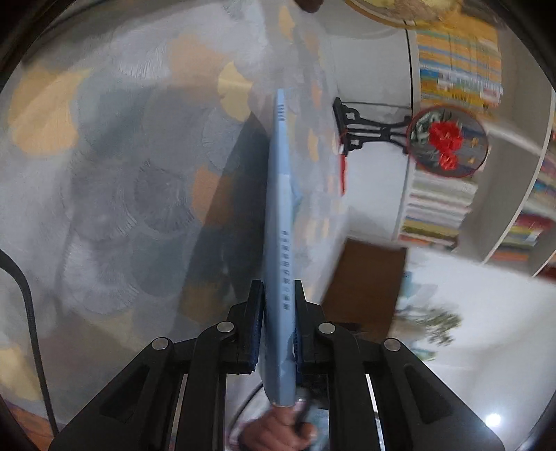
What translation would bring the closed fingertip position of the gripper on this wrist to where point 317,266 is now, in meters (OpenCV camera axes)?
(0.107, 0.052, 0.400)

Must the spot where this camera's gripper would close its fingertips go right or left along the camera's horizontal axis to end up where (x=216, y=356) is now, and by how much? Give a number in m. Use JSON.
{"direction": "left", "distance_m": 0.020}

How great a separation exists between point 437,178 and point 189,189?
0.646 m

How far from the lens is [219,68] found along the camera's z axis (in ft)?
0.453

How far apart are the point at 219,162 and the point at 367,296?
0.645 m

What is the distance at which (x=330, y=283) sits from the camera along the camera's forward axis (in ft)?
2.341

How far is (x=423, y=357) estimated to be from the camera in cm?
100.9

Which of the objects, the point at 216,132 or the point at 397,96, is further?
the point at 397,96

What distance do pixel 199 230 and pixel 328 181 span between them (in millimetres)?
371

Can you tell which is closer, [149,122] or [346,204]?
[149,122]

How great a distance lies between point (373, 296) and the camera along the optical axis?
0.631 meters

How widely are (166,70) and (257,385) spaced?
507mm

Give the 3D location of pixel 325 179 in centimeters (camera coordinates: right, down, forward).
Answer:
(11.0, -11.5, 44.5)

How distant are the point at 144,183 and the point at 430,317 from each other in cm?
135.4

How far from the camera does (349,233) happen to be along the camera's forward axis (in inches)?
31.92

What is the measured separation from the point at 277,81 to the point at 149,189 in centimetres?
19.9

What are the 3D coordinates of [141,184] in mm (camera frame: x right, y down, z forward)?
(-86, -31, 116)

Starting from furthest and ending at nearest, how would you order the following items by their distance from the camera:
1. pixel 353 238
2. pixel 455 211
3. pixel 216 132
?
pixel 353 238 → pixel 455 211 → pixel 216 132

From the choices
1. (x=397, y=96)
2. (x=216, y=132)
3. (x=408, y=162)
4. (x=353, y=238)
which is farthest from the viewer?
(x=353, y=238)

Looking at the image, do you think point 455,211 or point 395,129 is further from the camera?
point 455,211

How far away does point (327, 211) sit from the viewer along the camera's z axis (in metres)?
0.503

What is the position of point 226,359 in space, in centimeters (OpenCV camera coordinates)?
(-1.8, 4.7, 6.8)

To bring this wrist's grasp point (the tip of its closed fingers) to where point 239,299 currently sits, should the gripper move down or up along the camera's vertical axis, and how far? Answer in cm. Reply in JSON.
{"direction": "down", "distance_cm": 4.7}

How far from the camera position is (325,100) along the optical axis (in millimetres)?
368

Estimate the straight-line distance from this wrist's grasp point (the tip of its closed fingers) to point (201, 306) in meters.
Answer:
0.101

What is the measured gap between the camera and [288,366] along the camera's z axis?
0.248 ft

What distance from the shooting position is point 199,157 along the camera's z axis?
6.03 inches
